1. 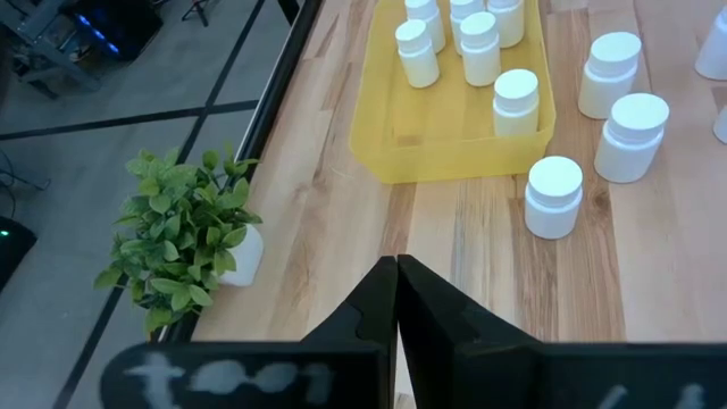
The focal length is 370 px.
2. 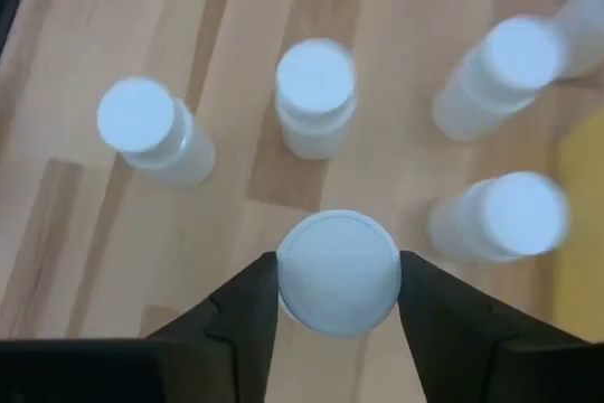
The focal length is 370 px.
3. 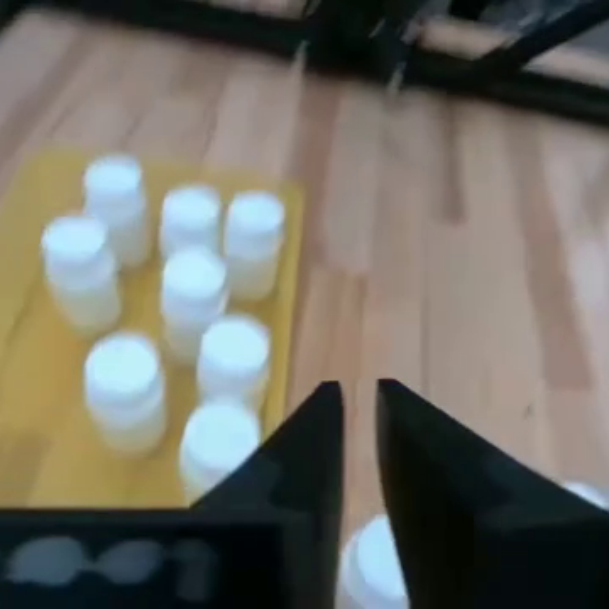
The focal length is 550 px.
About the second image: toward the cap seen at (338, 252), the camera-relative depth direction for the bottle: closer
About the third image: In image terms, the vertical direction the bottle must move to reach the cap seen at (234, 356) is down.
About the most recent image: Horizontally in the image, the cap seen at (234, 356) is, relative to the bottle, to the right.
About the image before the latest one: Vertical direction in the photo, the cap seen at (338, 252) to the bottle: up.
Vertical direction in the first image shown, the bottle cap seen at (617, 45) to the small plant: down.
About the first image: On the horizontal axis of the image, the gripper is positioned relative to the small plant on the right.
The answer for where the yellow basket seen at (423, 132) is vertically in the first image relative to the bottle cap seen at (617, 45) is down.
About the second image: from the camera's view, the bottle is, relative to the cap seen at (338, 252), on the left.
